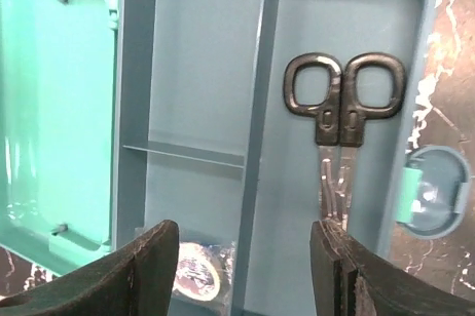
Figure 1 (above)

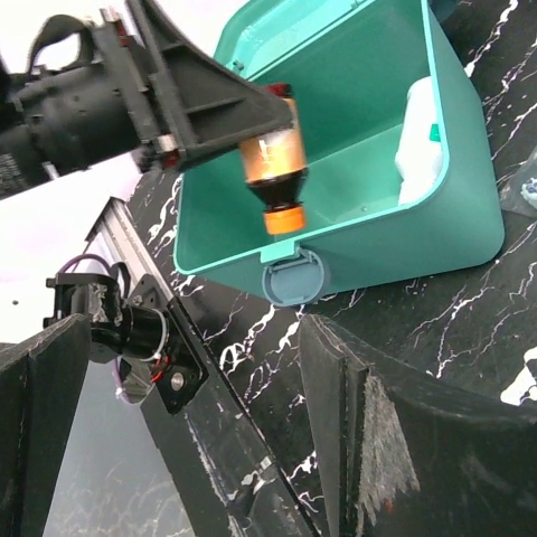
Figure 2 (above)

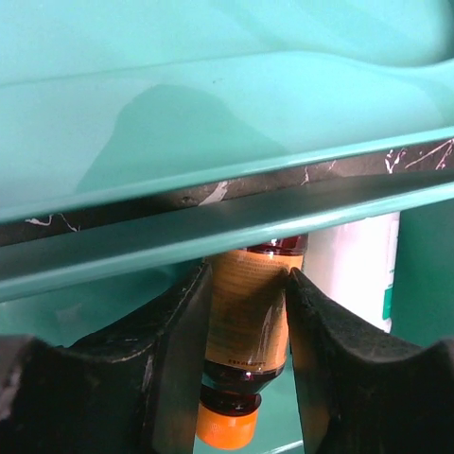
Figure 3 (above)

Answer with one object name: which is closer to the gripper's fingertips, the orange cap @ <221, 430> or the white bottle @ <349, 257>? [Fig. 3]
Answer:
the white bottle
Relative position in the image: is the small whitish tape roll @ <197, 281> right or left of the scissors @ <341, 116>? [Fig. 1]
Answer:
left
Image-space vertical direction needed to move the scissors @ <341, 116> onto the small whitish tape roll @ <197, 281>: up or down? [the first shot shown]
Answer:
down
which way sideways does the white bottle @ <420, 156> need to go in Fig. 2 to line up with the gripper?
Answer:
left
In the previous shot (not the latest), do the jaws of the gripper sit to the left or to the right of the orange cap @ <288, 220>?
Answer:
left
